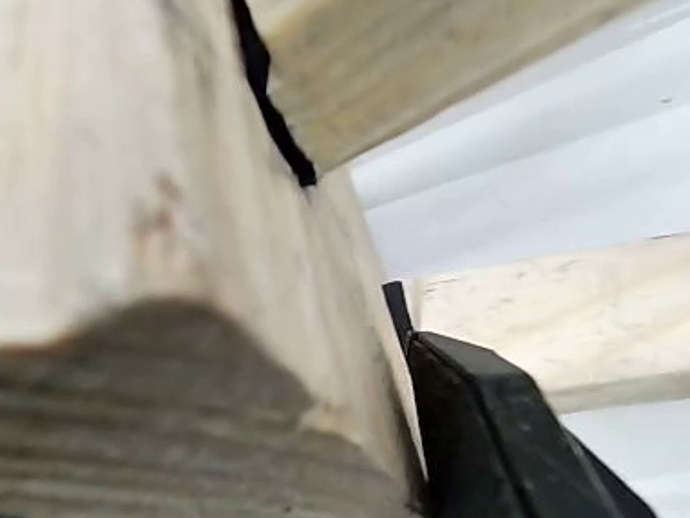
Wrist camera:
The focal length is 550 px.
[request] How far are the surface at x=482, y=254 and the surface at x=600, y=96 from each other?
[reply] 8.1 centimeters
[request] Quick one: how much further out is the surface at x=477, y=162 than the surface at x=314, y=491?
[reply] 15.9 centimeters
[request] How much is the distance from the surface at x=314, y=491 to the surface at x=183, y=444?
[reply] 1.9 centimeters
